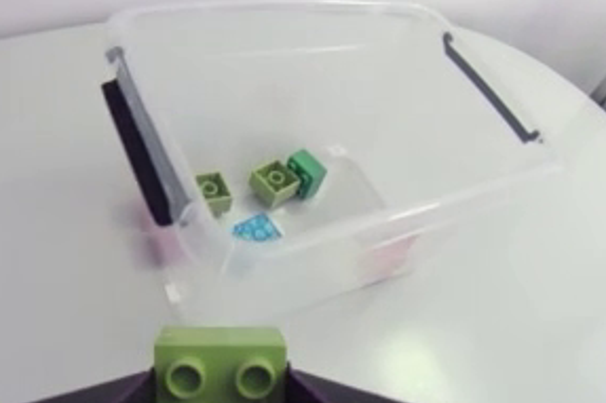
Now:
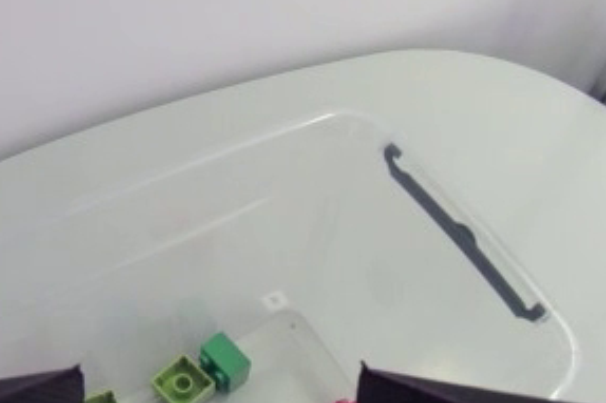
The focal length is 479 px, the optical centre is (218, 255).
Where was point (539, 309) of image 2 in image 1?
[536, 133]
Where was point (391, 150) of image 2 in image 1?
[447, 36]
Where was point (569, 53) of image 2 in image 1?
[579, 63]
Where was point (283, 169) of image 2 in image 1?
[380, 31]
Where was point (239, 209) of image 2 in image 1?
[350, 47]
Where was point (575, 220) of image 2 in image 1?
[563, 169]
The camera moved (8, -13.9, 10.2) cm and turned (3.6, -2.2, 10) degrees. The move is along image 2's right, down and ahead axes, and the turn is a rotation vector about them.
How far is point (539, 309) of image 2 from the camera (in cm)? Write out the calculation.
In image 1: (536, 133)
Lens distortion: too large to triangulate
Depth: about 19.0 cm
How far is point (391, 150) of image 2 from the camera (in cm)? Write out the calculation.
In image 1: (447, 36)
Lens distortion: too large to triangulate
Depth: about 24.4 cm
